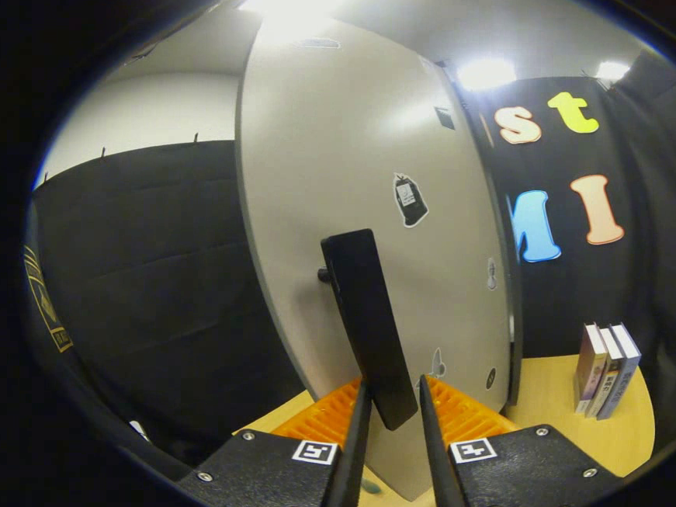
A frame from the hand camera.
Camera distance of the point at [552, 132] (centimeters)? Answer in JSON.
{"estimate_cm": 63.1}

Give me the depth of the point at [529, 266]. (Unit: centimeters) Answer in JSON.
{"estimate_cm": 80.0}

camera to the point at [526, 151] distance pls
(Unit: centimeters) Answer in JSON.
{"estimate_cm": 74.1}

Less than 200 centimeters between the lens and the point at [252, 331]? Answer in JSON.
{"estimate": true}

